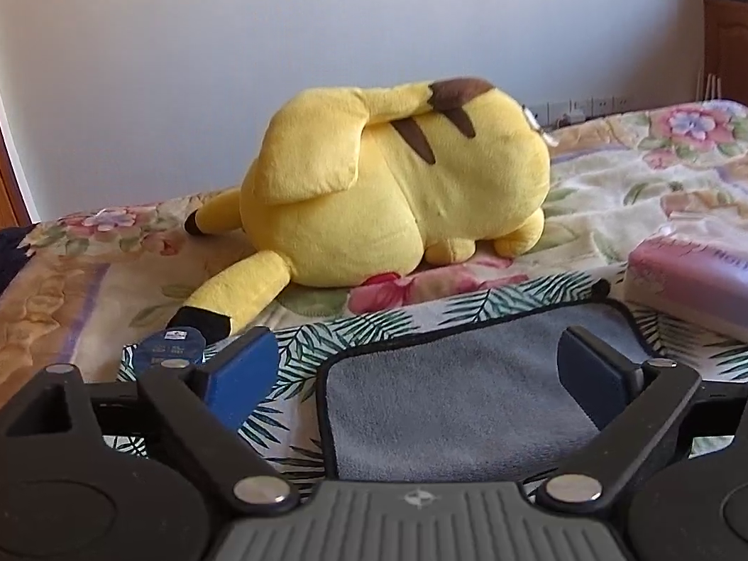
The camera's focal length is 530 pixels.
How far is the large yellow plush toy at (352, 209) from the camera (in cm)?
61.5
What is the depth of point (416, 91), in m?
0.61
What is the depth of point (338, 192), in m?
0.57
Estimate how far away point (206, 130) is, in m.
1.54
